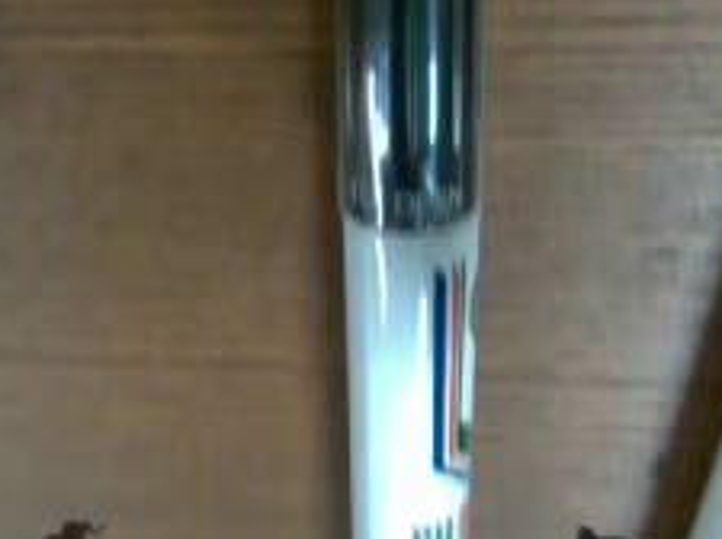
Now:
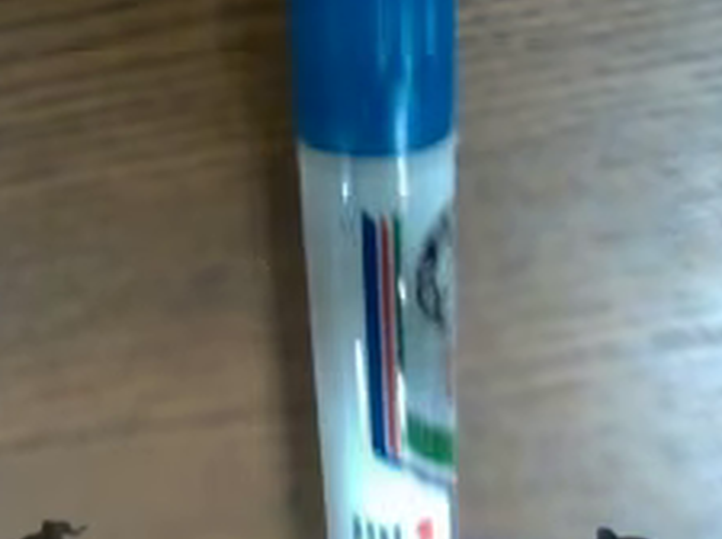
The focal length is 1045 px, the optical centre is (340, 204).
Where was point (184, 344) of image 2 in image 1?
[614, 312]
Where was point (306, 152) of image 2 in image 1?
out of view
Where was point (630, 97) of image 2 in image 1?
out of view
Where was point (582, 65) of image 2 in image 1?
out of view
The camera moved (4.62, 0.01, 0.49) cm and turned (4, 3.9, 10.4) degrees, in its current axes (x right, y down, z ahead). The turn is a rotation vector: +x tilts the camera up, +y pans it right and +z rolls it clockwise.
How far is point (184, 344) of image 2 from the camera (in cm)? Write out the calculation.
Same point in image 1: (614, 312)
Lens distortion: small
Without the rotation = (614, 312) rotated by (-4, -3.9, -10.4) degrees = (563, 339)
Parallax in x = 563 - 184 = 379 px
Pixels from centre = 563 - 340 = 223 px
Depth = (focal length * move right - pixels from centre * move ahead) / parallax = (1045 * 4.62 - 223 * 0.49) / 379 = (4827.9 - 109.27) / 379 = 4718.63 / 379 = 12.5 cm
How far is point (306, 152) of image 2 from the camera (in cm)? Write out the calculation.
Same point in image 1: out of view, so can't triangulate
Estimated depth ~ 10.2 cm
